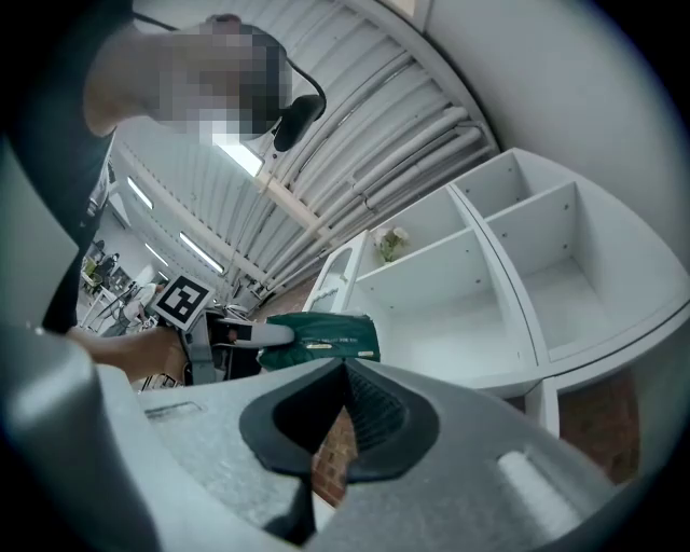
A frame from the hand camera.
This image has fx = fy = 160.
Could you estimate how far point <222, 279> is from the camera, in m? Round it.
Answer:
The depth of point <222, 279> is 3.82 m.
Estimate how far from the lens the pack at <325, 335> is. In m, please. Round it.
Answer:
From the lens, the pack at <325, 335> is about 0.22 m away.
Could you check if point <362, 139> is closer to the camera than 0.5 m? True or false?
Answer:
false
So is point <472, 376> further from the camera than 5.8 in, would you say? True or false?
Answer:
true
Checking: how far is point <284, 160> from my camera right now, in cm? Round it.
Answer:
The distance between the lens and point <284, 160> is 154 cm.
